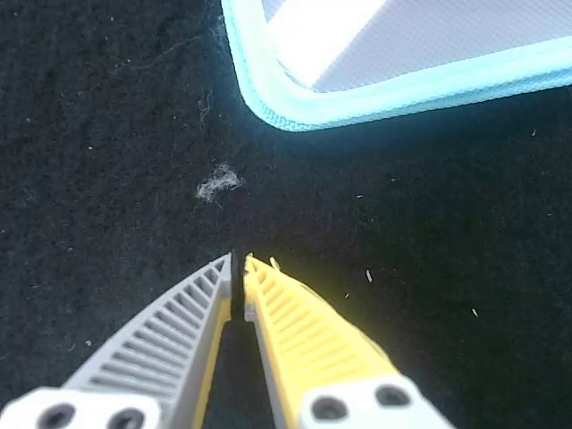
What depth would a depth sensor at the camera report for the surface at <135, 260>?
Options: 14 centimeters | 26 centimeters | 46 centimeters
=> 14 centimeters
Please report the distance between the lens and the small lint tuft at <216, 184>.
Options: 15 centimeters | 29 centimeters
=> 15 centimeters
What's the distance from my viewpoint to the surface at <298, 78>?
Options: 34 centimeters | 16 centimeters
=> 16 centimeters
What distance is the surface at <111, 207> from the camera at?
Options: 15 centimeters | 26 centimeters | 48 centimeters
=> 15 centimeters
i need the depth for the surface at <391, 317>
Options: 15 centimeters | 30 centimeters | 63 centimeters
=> 15 centimeters
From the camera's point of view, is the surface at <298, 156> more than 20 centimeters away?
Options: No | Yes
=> No
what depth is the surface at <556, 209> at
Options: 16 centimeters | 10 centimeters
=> 16 centimeters
